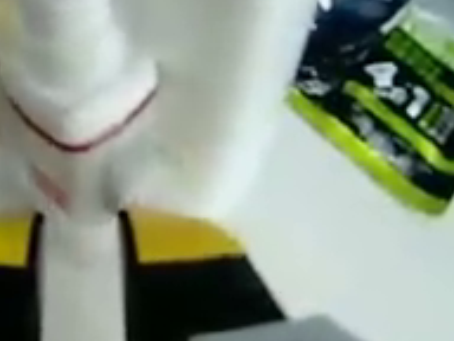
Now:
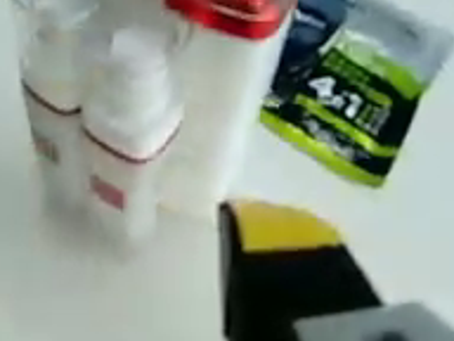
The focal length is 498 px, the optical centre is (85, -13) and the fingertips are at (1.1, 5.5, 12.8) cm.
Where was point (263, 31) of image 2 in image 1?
out of view
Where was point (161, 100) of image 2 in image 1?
[112, 55]
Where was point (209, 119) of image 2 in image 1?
[202, 94]
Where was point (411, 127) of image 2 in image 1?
out of view
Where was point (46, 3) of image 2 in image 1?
out of view
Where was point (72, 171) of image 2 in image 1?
[17, 157]
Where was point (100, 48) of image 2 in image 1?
out of view
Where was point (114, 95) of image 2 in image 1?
[36, 43]
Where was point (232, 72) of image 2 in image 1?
[237, 19]
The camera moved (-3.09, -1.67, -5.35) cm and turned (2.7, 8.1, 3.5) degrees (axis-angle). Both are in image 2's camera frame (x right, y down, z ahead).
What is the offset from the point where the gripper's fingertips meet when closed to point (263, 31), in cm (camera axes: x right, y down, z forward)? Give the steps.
Same point in image 1: out of view, so can't triangulate
Depth ≈ 13.4 cm
Right of the camera ≈ 5.1 cm
Down from the camera ≈ 1.3 cm
Offset = (right, down, depth) - fingertips = (5.1, 1.3, 13.4) - (1.1, 5.5, 12.8) = (4.0, -4.2, 0.6) cm
Is that point where the fingertips would close? no
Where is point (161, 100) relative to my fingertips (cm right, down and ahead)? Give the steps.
Same point in image 1: (112, 55)
Lens distortion: small
With the camera's turn undone = (112, 55) rotated by (-2.7, -8.1, -3.5) degrees = (46, 80)
Parallax in x = 46 - 161 = -115 px
Pixels from centre = 46 - 85 = -39 px
Depth = (focal length · move right - pixels from centre · move ahead) / parallax = (498 · (-3.09) - (-39) · (-5.35)) / (-115) = (-1538.82 - 208.65) / (-115) = -1747.47 / (-115) = 15.2 cm
Right of the camera ≈ 2.4 cm
Down from the camera ≈ 3.6 cm
Offset = (right, down, depth) - fingertips = (2.4, 3.6, 15.2) - (1.1, 5.5, 12.8) = (1.3, -1.9, 2.4) cm
Is that point where the fingertips would close? no
